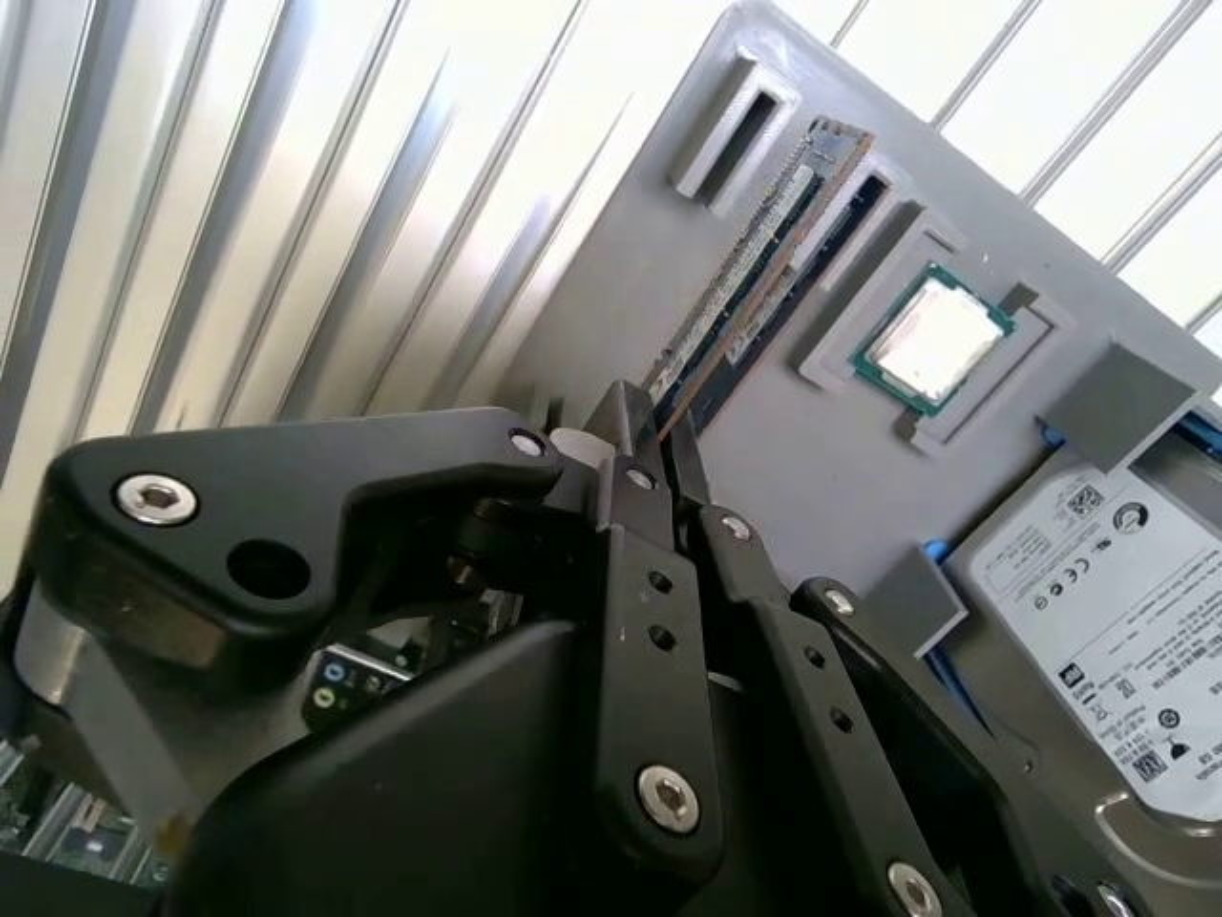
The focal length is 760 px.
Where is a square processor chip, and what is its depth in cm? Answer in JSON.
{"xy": [936, 335], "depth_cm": 22.6}
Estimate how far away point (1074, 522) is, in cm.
23.6
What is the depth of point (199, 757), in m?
0.060
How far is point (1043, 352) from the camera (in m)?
0.230
